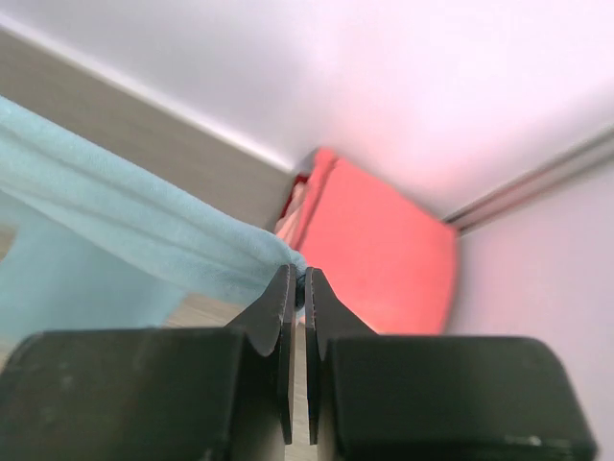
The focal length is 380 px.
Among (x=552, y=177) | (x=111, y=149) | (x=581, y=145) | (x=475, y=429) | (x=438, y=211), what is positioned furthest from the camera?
(x=438, y=211)

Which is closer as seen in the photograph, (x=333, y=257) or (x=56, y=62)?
(x=333, y=257)

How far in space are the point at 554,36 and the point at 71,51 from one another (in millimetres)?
633

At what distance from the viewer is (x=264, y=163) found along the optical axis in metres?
0.623

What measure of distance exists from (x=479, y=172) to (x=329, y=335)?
52.6 centimetres

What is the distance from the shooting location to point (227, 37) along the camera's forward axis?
46.7cm

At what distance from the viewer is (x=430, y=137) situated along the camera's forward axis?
509 millimetres

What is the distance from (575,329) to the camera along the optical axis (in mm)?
377

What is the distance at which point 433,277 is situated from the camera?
1.772ft

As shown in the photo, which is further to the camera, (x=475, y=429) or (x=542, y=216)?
(x=542, y=216)

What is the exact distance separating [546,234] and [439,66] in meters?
0.245

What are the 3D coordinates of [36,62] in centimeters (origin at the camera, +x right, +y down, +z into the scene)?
(-39.9, -24.5, 54.6)

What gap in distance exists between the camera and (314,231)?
19.74 inches

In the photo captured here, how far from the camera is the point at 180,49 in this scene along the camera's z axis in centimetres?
50.4

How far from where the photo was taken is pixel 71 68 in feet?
1.843

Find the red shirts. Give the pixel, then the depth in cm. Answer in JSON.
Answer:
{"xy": [385, 251], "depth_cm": 52.9}

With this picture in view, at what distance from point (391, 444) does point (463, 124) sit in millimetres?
505

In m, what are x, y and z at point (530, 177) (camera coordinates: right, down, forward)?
(0.299, -0.071, 0.502)
